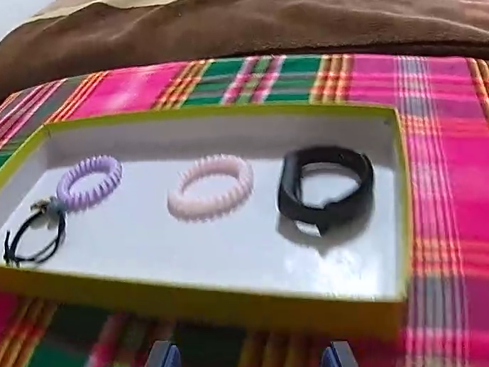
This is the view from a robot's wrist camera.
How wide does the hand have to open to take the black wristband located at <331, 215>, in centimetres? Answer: 5.2cm
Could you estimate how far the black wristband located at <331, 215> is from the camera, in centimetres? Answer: 22.6cm
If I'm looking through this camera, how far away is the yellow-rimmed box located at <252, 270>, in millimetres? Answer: 228mm
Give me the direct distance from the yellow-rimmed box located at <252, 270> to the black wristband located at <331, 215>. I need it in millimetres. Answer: 50mm
